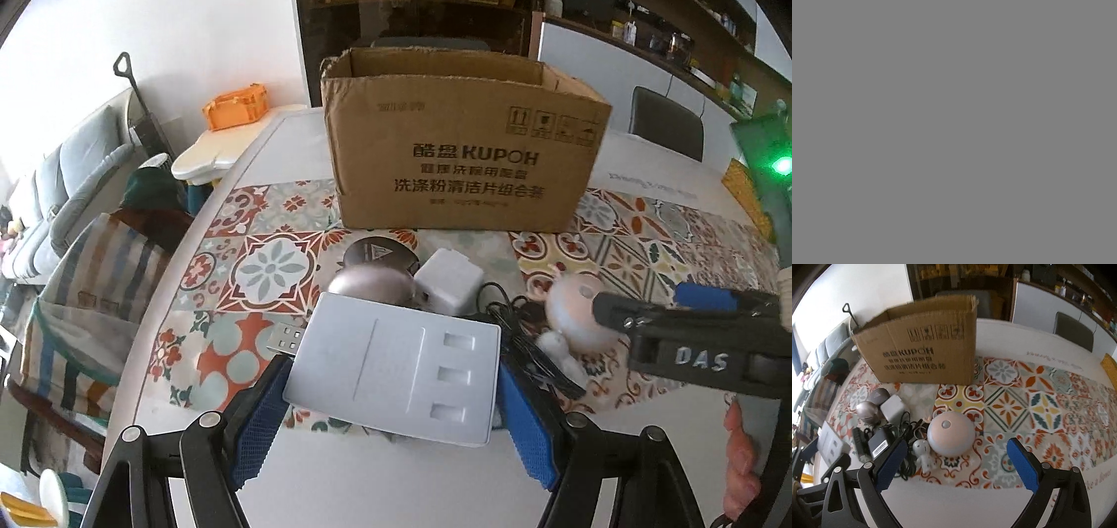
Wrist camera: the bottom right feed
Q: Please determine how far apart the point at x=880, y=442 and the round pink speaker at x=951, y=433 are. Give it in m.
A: 0.113 m.
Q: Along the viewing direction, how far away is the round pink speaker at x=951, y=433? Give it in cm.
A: 16.4 cm.
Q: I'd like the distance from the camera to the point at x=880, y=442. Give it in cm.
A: 16.3 cm.
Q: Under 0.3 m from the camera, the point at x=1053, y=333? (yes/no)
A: No.
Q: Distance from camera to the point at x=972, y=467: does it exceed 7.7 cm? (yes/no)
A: Yes.
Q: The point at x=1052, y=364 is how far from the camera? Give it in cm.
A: 27.8 cm.
